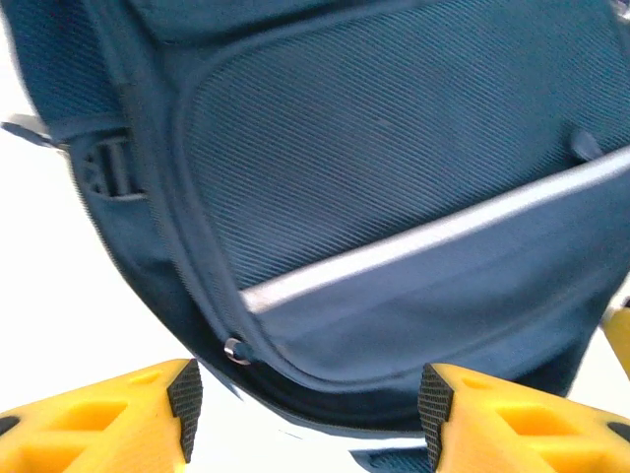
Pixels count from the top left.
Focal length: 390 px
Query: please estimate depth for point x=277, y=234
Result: It's about 16.0 centimetres away.
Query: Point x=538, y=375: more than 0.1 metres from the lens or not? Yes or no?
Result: Yes.
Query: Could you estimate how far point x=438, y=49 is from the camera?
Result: About 16.9 centimetres.
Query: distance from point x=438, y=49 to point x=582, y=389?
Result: The distance is about 35.7 centimetres.
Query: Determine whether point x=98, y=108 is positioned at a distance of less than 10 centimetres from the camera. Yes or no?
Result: No.
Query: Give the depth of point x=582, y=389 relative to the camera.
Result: 36.1 centimetres, roughly.
